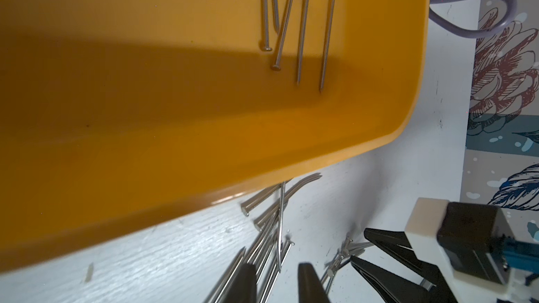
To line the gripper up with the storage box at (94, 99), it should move 8cm left and 6cm up.
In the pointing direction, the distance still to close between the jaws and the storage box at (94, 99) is 3cm.
